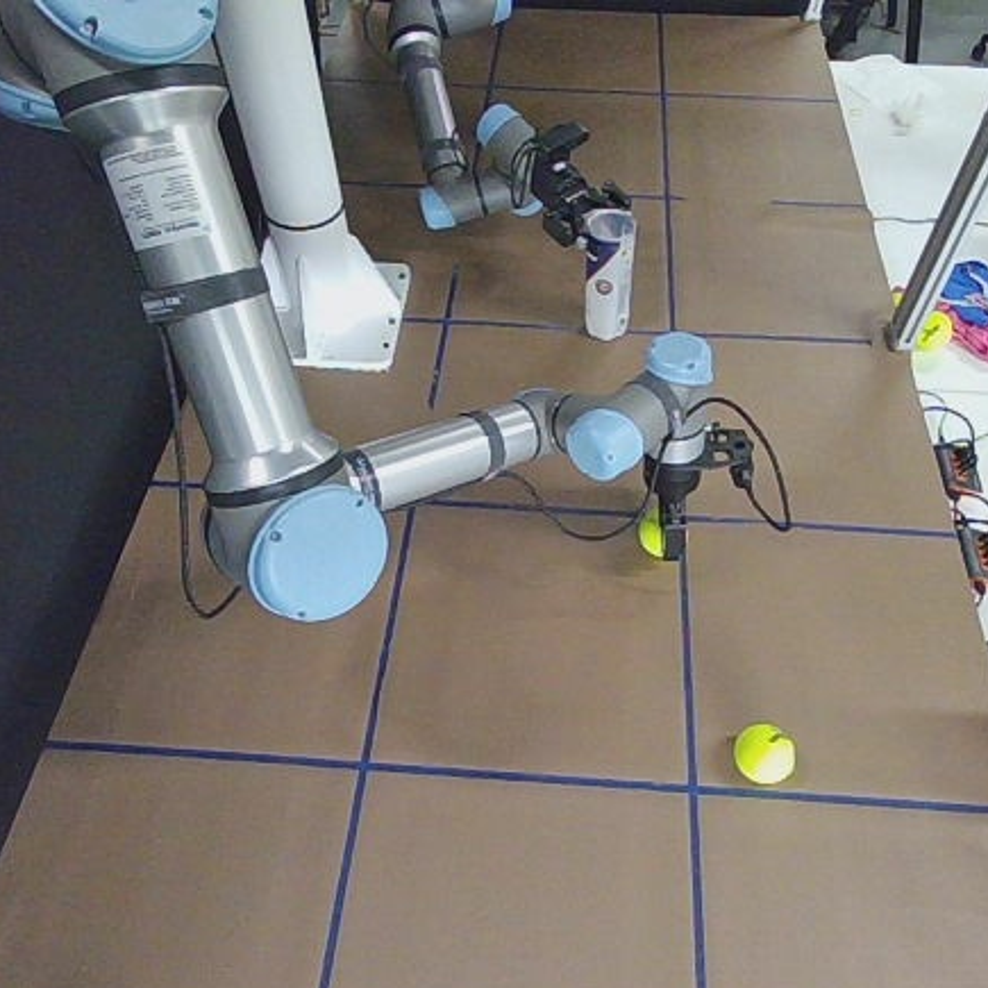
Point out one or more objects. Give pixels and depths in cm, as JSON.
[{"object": "white tennis ball can", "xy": [609, 230], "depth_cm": 133.2}, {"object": "yellow ball among toys", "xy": [936, 332], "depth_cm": 154.4}, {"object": "pink and blue toy pile", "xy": [980, 321], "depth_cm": 160.9}, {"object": "orange black connector board", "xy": [980, 532], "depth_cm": 130.2}]
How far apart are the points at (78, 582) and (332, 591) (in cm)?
77.4
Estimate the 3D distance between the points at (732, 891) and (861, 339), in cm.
97.0
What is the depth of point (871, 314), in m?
1.500
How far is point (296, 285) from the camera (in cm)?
136.6
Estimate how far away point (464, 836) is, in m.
0.977
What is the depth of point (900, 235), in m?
1.801
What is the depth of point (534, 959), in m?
0.903
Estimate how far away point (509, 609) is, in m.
1.151
